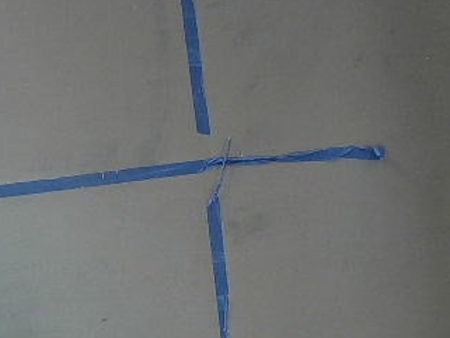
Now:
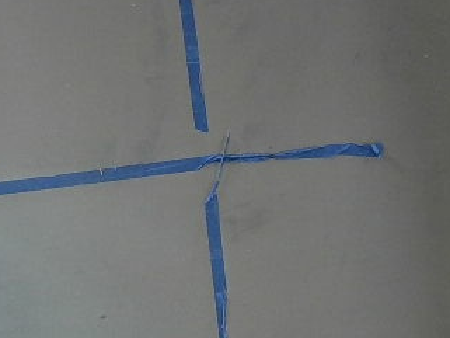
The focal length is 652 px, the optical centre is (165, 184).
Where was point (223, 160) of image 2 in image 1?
[225, 163]
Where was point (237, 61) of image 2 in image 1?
[239, 63]
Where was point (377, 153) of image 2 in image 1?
[379, 156]
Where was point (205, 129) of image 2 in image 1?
[207, 132]
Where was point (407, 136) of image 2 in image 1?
[409, 139]
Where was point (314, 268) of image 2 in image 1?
[316, 271]
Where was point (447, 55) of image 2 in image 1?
[449, 58]
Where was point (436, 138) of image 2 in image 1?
[438, 140]
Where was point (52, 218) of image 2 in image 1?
[54, 220]
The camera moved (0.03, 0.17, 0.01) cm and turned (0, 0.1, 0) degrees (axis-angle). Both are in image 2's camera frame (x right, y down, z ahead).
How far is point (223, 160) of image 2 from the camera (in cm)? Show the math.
Match in image 1: (225, 163)
Lens distortion: small
With the camera's turn undone = (225, 163) rotated by (0, -0.1, 0) degrees = (224, 163)
Disparity in y = 163 - 160 = 3 px, too small to triangulate
Estimated depth ≈ 49.9 cm
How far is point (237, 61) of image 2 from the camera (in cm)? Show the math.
Match in image 1: (239, 63)
Lens distortion: small
With the camera's turn undone = (239, 63) rotated by (0, -0.1, 0) degrees = (238, 63)
Disparity in y = 63 - 61 = 2 px, too small to triangulate
Estimated depth ≈ 49.3 cm
